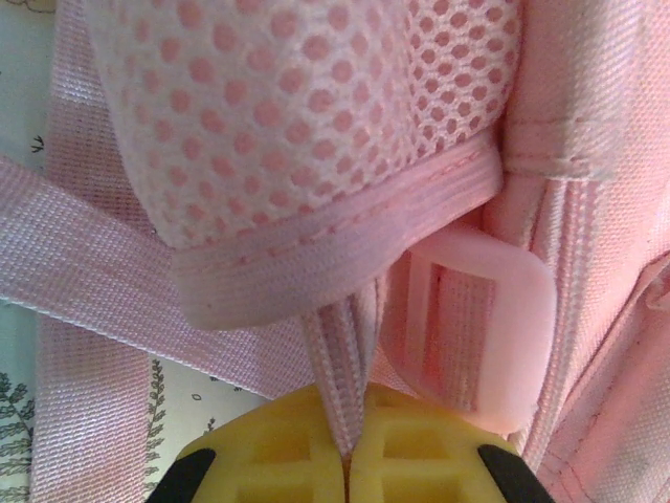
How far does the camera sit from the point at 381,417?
0.073m

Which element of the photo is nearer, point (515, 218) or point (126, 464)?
point (515, 218)

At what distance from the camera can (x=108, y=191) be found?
0.317ft

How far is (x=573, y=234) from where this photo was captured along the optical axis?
67 mm

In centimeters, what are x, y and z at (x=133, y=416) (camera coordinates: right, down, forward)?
(-5.5, 4.4, 10.9)

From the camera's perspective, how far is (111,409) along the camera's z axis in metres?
0.105

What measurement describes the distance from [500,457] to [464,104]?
0.054m

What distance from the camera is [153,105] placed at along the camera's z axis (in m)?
0.051

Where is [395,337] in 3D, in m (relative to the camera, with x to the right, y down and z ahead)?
(0.012, 0.019, 0.089)

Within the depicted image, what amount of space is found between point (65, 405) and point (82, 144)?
62 mm

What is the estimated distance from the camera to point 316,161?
0.053 m

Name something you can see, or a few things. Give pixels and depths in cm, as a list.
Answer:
- narrow pink webbing strap (337, 356): 6.3 cm

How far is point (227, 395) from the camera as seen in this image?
5.12 inches

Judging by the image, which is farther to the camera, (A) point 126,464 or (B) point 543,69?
(A) point 126,464

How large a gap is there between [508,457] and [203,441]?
4.8 centimetres

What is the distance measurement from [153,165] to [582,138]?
0.063 metres

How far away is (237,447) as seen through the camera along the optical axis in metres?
0.064

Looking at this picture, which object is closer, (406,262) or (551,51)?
(551,51)
